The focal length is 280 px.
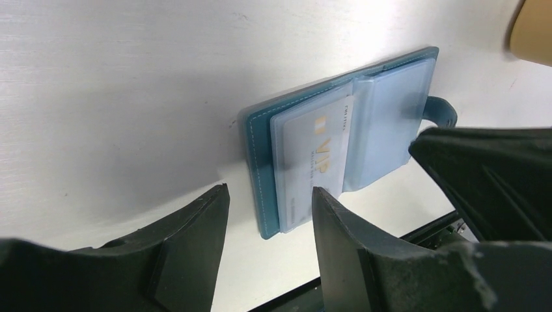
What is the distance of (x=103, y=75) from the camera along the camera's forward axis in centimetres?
10.5

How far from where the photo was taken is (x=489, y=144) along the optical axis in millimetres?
138

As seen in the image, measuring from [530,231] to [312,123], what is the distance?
11.7 cm

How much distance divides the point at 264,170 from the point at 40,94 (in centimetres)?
10.6

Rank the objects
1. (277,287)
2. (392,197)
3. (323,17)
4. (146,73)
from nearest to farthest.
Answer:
(146,73) < (323,17) < (277,287) < (392,197)

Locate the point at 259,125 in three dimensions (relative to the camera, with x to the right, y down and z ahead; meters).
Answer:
(-0.011, -0.018, 0.148)

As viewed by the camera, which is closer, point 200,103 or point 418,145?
point 200,103

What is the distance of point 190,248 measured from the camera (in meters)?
0.085

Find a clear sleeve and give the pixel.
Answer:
[385, 123]

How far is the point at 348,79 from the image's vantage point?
0.173 m

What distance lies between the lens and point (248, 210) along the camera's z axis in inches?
7.37

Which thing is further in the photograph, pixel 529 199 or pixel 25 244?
pixel 529 199

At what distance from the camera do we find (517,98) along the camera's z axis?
1.152ft

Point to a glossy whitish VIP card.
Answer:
[312, 145]

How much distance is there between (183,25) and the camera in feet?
0.363

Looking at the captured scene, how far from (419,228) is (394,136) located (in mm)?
258

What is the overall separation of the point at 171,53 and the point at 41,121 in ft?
0.174

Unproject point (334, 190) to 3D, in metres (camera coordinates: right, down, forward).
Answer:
(0.041, 0.023, 0.212)

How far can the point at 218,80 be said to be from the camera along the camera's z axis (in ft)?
0.427

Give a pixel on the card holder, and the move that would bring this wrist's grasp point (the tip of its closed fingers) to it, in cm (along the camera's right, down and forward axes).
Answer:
(258,162), offset (-0.8, -1.5, 1.1)
